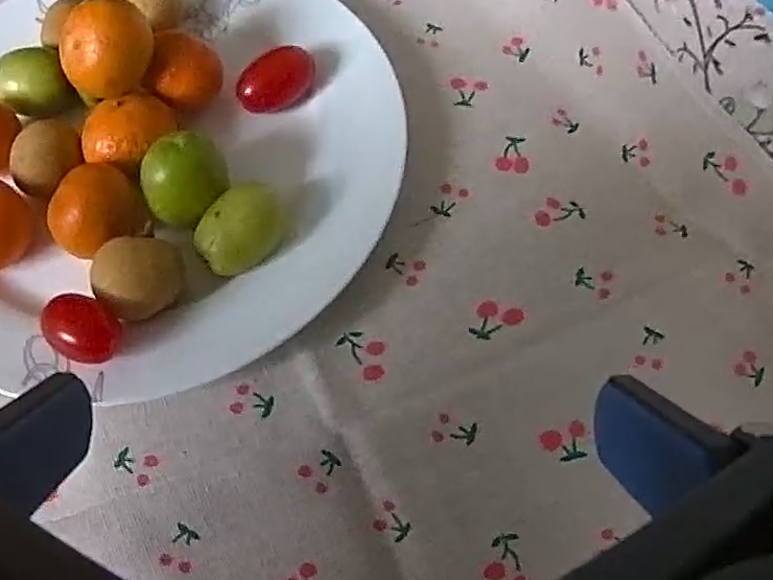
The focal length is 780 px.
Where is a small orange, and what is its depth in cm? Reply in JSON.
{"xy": [99, 206], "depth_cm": 23.8}
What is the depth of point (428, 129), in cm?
28.9
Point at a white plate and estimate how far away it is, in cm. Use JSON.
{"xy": [331, 154], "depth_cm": 27.3}
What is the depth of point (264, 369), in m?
0.236
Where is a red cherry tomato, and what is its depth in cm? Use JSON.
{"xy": [279, 78], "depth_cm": 27.9}
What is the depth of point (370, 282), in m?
0.252
